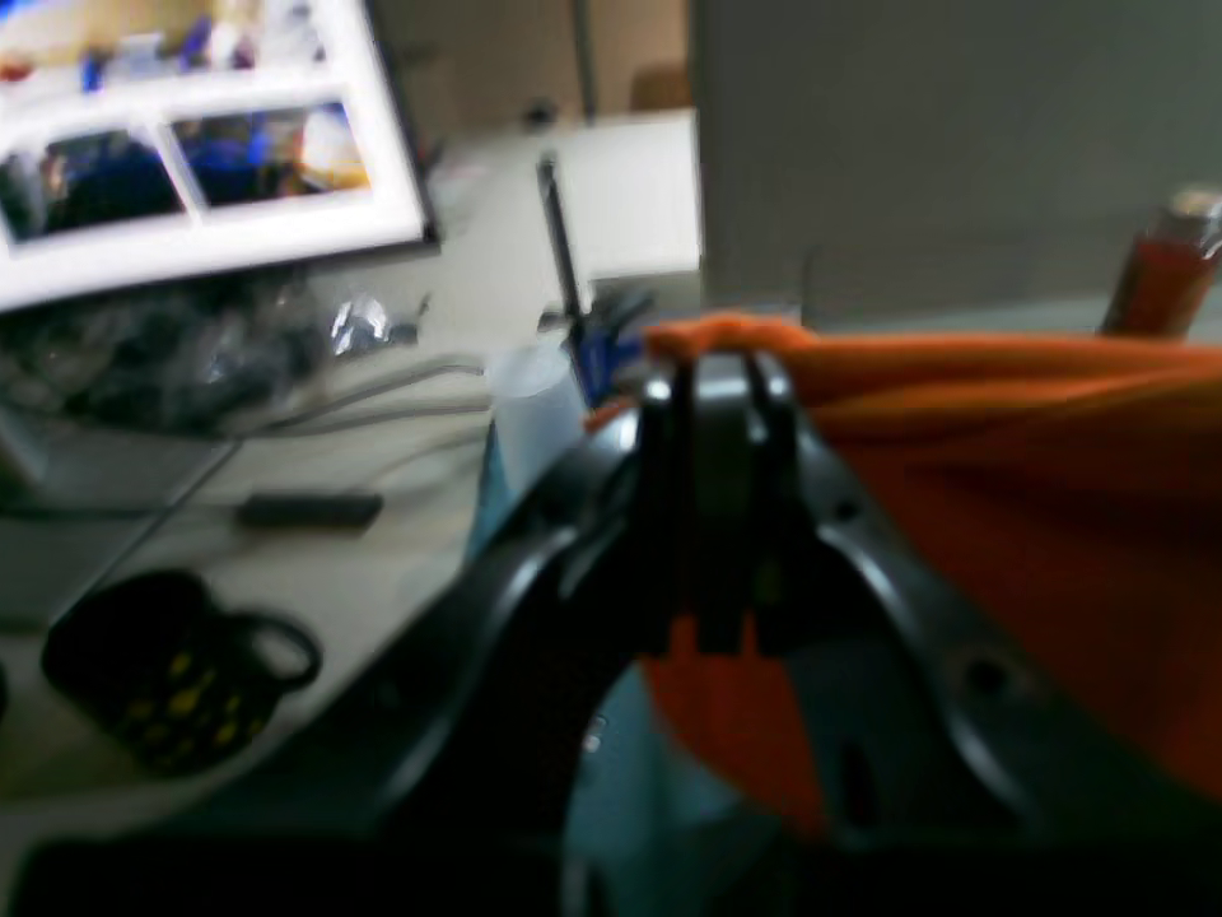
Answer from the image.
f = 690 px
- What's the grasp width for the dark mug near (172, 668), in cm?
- 8.7 centimeters.
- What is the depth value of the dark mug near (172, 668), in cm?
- 36.7 centimeters.
